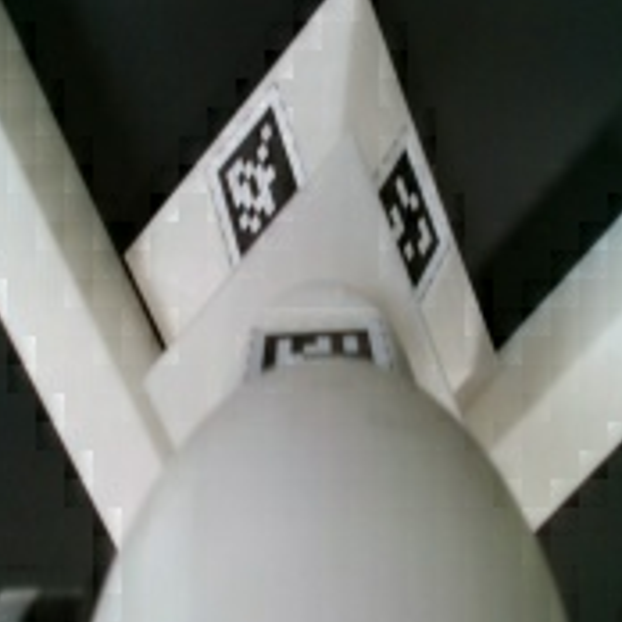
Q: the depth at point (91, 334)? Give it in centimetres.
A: It's 15.7 centimeters away.
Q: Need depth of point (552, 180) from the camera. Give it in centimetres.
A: I'd say 18.0 centimeters.
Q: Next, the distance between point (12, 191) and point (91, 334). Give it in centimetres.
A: Approximately 2.8 centimeters.
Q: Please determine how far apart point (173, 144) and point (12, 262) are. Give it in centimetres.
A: I'd say 5.0 centimeters.
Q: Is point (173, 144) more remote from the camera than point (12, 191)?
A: Yes.
